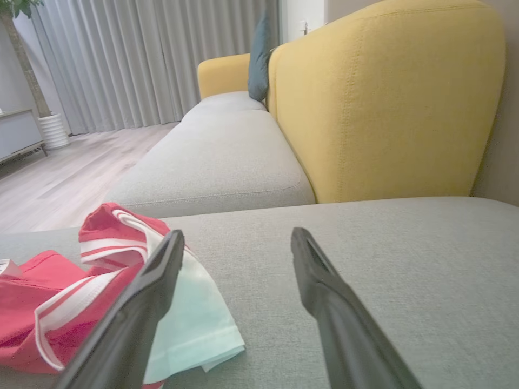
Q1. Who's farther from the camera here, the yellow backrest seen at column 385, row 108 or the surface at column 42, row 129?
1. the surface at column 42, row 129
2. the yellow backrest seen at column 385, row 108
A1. 1. the surface at column 42, row 129

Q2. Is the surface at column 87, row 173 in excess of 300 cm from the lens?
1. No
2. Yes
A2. 1. No

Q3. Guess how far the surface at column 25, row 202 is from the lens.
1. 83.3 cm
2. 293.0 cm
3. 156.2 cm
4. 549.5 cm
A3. 3. 156.2 cm

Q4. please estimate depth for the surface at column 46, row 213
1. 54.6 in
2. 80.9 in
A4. 1. 54.6 in

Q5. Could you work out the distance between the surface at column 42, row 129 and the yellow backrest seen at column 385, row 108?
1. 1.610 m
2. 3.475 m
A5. 2. 3.475 m

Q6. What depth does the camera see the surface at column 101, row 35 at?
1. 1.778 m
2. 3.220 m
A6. 2. 3.220 m

